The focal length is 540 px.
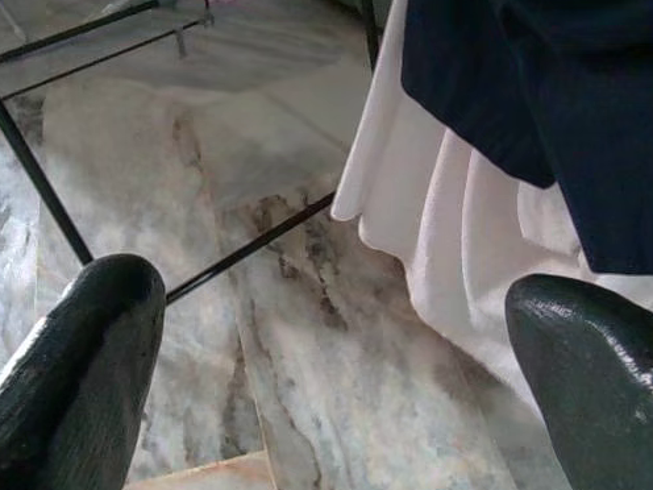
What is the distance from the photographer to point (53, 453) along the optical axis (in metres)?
0.056

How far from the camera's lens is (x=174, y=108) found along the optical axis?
3.615ft

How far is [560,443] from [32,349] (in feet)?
0.262

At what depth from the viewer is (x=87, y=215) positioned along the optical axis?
0.925 m

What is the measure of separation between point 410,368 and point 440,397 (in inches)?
2.33

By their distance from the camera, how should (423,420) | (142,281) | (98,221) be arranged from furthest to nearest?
(98,221) > (423,420) > (142,281)

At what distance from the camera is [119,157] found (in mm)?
1011

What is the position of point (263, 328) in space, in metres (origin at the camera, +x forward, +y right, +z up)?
(0.821, -0.096, -0.130)

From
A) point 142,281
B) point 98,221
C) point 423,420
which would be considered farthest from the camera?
point 98,221

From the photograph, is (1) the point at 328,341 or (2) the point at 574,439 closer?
(2) the point at 574,439

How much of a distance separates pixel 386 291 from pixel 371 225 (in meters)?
0.145

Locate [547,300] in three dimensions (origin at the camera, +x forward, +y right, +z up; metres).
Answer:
(0.091, 0.037, -0.009)

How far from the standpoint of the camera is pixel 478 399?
2.559ft

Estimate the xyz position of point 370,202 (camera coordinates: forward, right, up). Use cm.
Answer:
(75.0, 6.2, 5.9)

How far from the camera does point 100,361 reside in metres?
0.067

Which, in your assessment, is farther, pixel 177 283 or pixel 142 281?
pixel 177 283

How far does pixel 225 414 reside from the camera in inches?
28.98

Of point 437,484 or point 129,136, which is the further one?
point 129,136

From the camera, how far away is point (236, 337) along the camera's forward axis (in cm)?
80.8

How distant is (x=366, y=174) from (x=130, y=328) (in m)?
0.639

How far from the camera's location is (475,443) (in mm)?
740

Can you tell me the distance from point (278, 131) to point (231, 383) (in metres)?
0.536

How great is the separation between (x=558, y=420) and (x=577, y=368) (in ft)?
0.038
